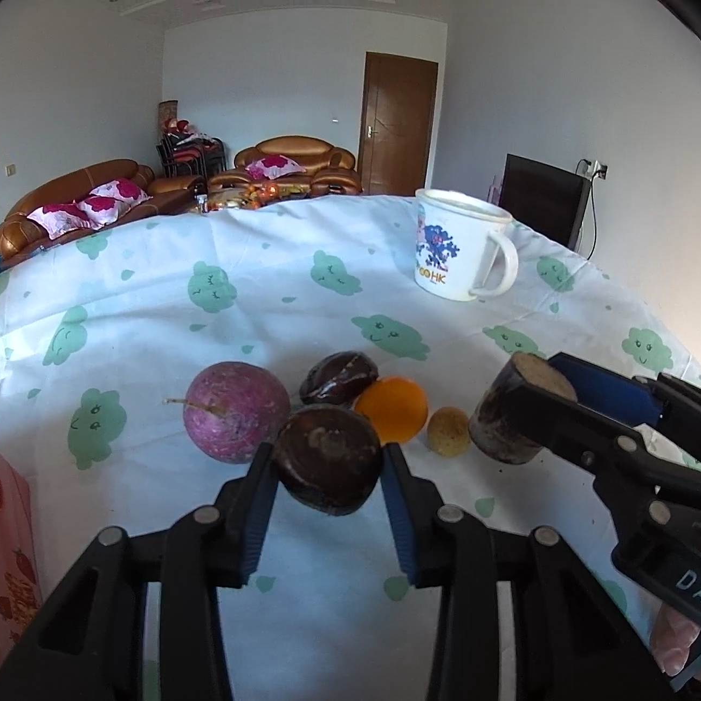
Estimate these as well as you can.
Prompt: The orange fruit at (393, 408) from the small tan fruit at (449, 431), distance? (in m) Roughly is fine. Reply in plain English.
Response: In the real scene, the orange fruit at (393, 408) and the small tan fruit at (449, 431) are separated by 0.03 metres, point to point.

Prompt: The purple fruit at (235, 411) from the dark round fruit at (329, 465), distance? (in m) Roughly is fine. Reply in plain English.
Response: In the real scene, the purple fruit at (235, 411) and the dark round fruit at (329, 465) are separated by 0.05 metres, point to point.

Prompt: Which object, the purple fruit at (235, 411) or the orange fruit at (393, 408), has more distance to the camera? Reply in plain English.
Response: Given the purple fruit at (235, 411) and the orange fruit at (393, 408), the farther one from the lens is the orange fruit.

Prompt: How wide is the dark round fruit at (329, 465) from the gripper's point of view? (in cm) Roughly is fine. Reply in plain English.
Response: To grasp the dark round fruit at (329, 465), the gripper must open about 4 centimetres.

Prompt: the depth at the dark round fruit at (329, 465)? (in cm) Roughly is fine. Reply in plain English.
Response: Seen from the camera, the dark round fruit at (329, 465) lies at a depth of 10 centimetres.

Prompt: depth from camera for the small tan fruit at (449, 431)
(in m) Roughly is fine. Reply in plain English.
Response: The camera sees the small tan fruit at (449, 431) at a depth of 0.16 metres.

